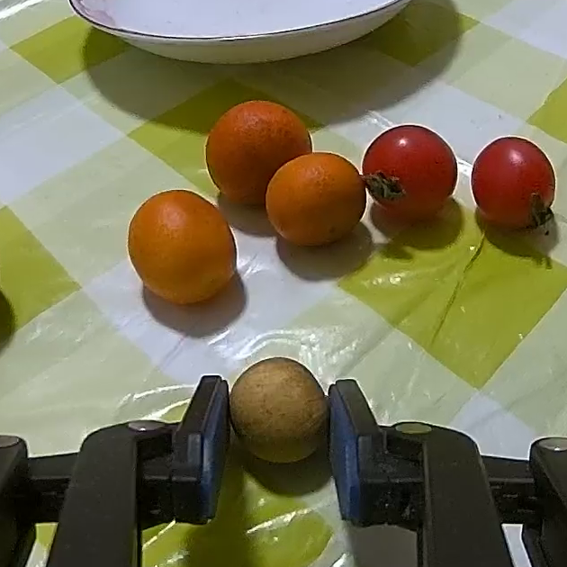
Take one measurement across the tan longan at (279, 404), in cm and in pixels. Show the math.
Actual size ≈ 2.5 cm
Edges: (279, 357), (279, 464)
Apparent size = 464 - 357 = 107 px
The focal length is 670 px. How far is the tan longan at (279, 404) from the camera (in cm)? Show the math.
Depth = focal length × actual size / apparent size = 670 × 2.5 / 107 = 15.7 cm
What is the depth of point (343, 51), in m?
0.285
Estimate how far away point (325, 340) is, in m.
0.184
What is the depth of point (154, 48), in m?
0.251
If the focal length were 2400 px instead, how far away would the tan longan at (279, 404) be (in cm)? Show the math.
Depth = focal length × actual size / apparent size = 2400 × 2.5 / 107 = 56.1 cm
